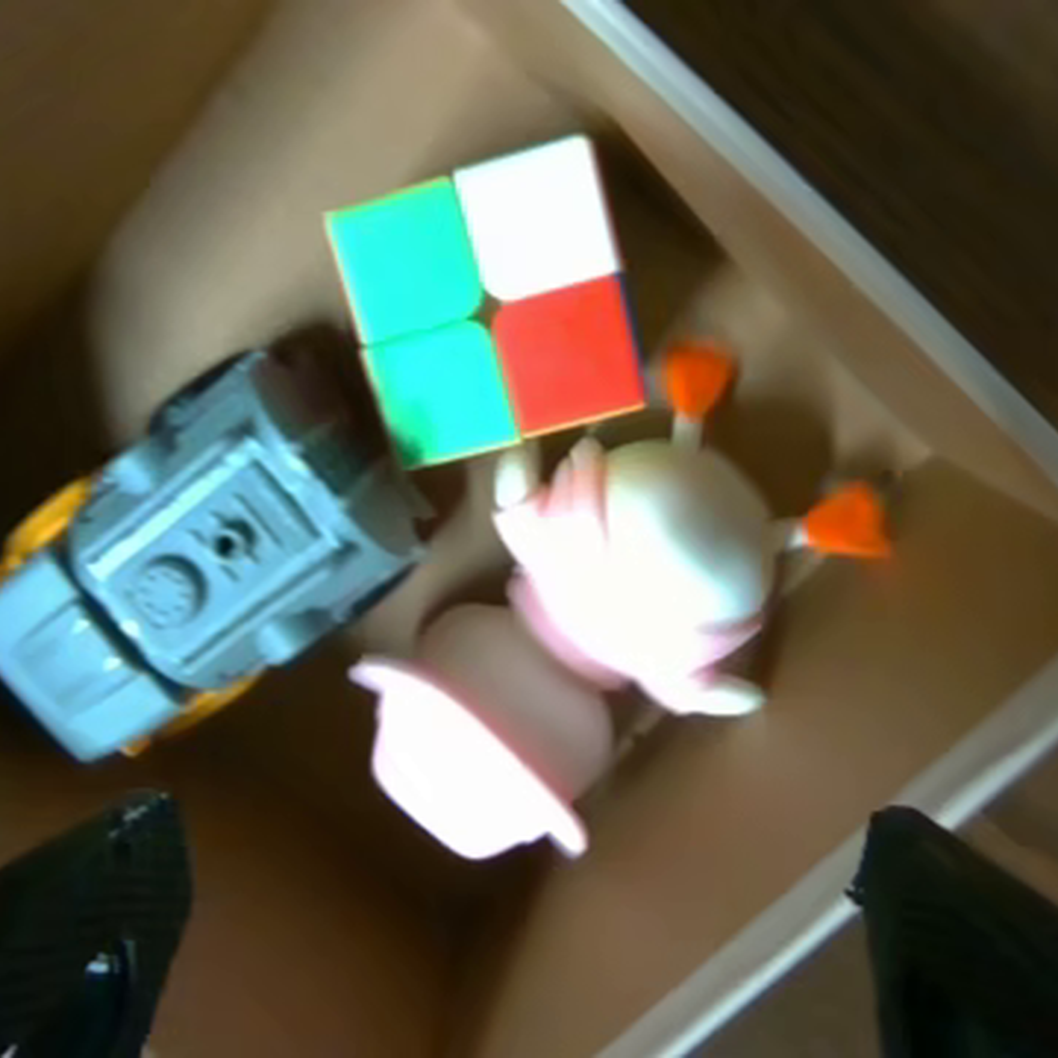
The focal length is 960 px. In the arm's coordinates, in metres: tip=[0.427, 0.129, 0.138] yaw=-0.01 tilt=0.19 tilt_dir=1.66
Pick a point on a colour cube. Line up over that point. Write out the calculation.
Colour cube: pixel (477, 254)
Where the gripper would land: (531, 561)
Offset right in the picture ≈ -0.010 m
Offset up in the picture ≈ 0.063 m
Picture right, in the arm's axes = (cos(yaw), sin(yaw)) = (cos(-0.01), sin(-0.01)) = (1.000, -0.010)
Picture up, in the arm's axes = (-sin(yaw), cos(yaw)) = (0.010, 1.000)
Move = offset right × picture right + offset up × picture up = -0.010 × (1.000, -0.010) + 0.063 × (0.010, 1.000) = (-0.009, 0.063) m
Goal = tip + move = (0.427, 0.129) + (-0.009, 0.063) = (0.418, 0.192) m
Length of the move = √((-0.009)² + 0.063²) = 0.064 m
Lined up before moving (within 0.02 m)? 0.064 ≥ 0.02, so no
